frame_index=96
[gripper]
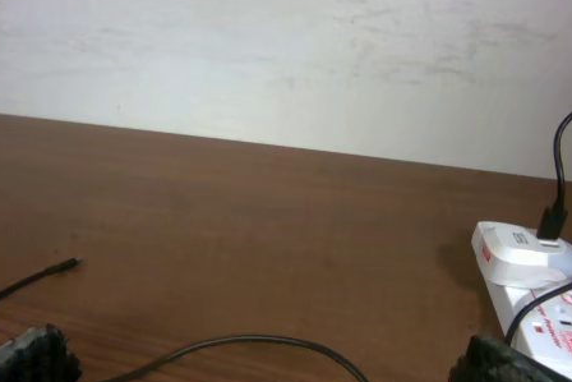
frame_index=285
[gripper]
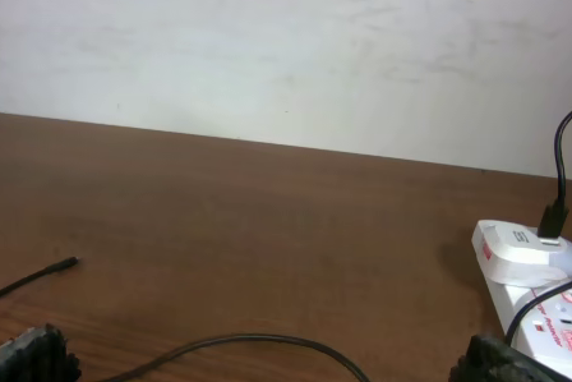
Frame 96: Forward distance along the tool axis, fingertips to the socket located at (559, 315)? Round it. 17 centimeters
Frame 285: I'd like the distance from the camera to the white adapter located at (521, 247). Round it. 33 centimeters
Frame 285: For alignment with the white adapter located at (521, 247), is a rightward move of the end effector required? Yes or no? Yes
